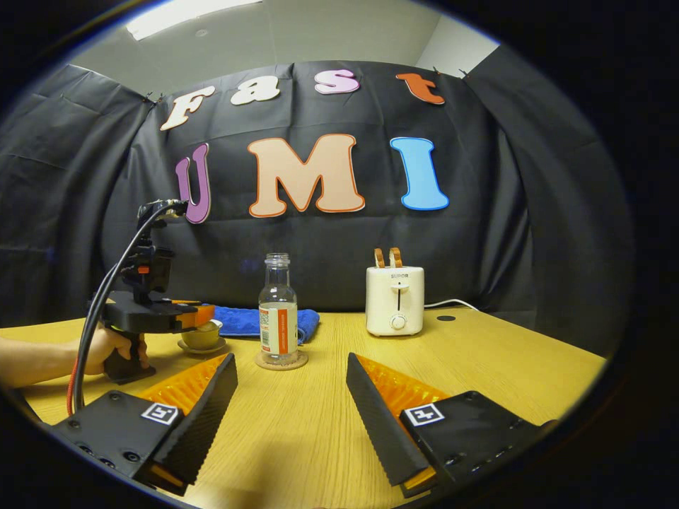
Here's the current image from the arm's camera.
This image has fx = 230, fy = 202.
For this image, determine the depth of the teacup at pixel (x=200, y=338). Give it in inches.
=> 13.0 in
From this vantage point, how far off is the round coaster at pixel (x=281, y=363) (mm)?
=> 349 mm
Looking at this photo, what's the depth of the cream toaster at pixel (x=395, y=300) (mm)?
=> 510 mm
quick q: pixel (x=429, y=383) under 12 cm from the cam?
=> no
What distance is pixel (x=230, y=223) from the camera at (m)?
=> 0.735 m
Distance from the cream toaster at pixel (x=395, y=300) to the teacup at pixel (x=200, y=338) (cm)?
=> 42.6 cm
